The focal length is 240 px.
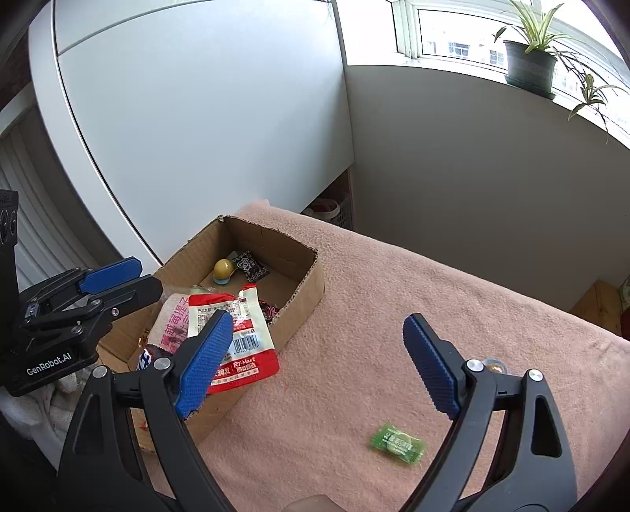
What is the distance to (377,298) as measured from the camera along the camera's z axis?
25.2 centimetres

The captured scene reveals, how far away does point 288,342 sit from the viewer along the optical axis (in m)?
0.233

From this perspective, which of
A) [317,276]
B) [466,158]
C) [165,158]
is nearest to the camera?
[317,276]

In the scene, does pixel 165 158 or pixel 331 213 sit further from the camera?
pixel 331 213

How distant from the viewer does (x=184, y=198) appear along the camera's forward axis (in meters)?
0.330

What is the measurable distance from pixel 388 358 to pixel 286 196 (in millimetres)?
420

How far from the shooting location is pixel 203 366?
7.6 centimetres

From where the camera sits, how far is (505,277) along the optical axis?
2.076 ft

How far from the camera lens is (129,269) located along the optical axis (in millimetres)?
157

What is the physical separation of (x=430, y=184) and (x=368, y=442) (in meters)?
0.654

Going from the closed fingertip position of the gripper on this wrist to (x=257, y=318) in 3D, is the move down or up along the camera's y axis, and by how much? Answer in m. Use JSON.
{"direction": "down", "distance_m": 0.020}

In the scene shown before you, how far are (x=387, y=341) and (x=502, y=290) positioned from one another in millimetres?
156

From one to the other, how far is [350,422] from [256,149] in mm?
441

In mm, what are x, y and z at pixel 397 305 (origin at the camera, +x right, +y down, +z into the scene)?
(86, 60, 242)

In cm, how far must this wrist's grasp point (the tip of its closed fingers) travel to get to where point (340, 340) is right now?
11.3

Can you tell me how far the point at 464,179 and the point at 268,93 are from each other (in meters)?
0.527

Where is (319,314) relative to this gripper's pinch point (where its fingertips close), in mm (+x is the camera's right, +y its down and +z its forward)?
(2, 34, 122)

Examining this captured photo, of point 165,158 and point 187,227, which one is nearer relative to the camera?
point 165,158

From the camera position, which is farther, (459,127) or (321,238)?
(459,127)

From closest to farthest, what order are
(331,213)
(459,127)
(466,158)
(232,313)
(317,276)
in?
(232,313)
(317,276)
(459,127)
(466,158)
(331,213)

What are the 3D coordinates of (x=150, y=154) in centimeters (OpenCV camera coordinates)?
(-22.8, -13.0, 25.7)

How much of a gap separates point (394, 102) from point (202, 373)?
671 millimetres

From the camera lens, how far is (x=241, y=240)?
12.52 inches

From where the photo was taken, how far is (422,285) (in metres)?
0.252

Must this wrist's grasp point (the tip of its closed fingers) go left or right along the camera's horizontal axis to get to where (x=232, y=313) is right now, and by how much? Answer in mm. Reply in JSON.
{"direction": "left", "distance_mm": 69}

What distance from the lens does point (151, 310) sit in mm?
248

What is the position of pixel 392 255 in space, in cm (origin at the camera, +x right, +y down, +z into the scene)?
(9.3, 0.9, 28.7)
